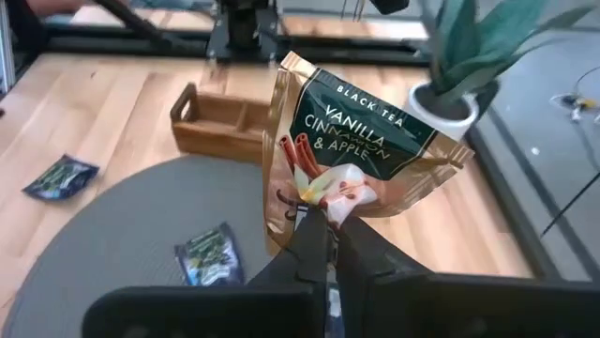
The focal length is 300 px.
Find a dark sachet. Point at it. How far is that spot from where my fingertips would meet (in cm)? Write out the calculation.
Where the fingertips would meet: at (327, 222), depth ≈ 10.9 cm
Dark sachet: at (207, 254), depth ≈ 32.9 cm
Forward = object depth - fingertip depth = 32.9 - 10.9 = 22.0 cm
Right of the fingertips ≈ -10.8 cm
Down from the fingertips ≈ 7.3 cm
Straight-line distance = sqrt(forward^2 + right^2 + down^2) = sqrt(22.0^2 + (-10.8)^2 + 7.3^2) = 25.6 cm
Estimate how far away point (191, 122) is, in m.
0.433
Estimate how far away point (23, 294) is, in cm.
29.8
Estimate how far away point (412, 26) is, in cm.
70.0
